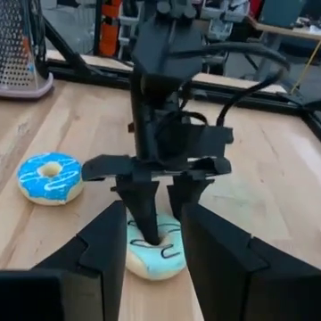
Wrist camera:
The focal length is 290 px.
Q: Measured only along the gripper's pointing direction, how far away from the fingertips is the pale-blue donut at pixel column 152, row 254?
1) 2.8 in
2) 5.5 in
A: 2)
